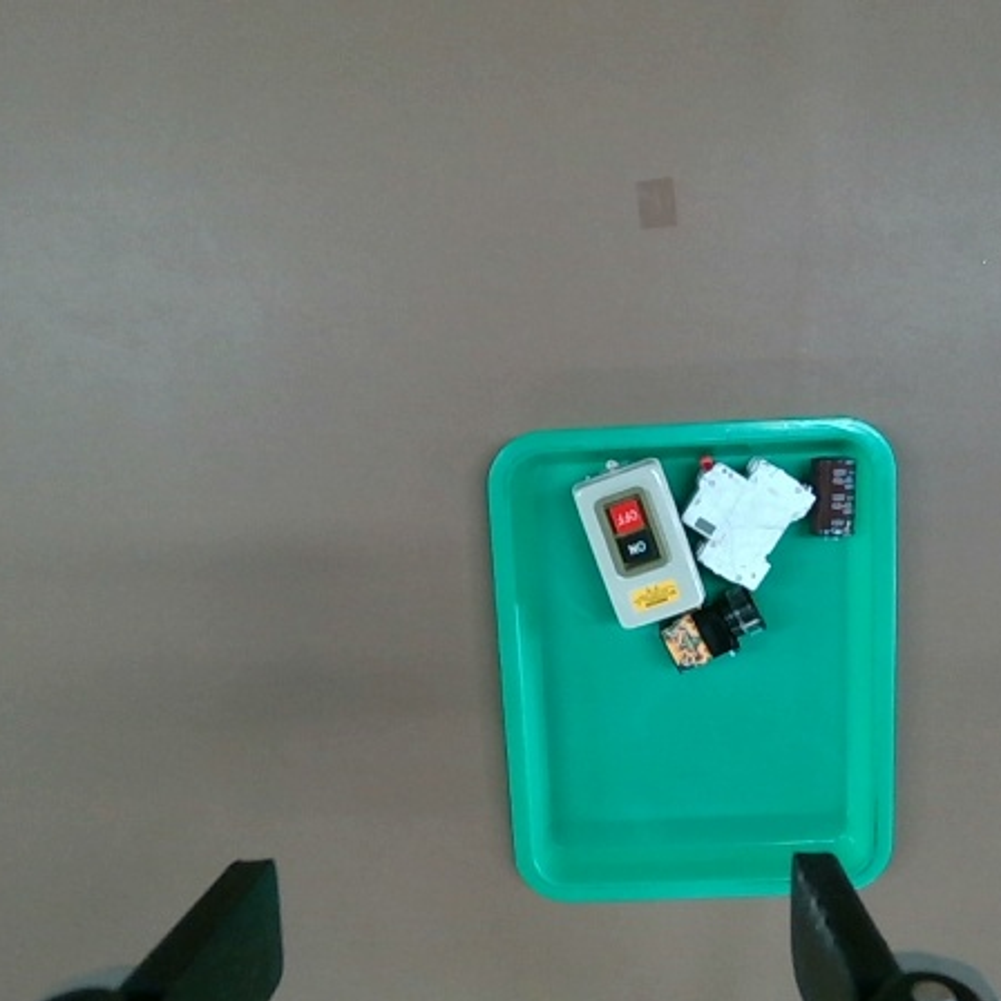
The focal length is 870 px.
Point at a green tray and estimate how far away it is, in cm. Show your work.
Location: (660, 783)
Edges: (689, 426), (709, 895)
Size in pixels = sqrt((709 - 689)^2 + (895 - 426)^2) = 469 px
Real size: about 32.8 cm
Depth = focal length * real size / size in pixels = 870 * 32.8 / 469 = 60.8 cm
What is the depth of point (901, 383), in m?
0.571
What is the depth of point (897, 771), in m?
0.619
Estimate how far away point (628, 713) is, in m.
0.615
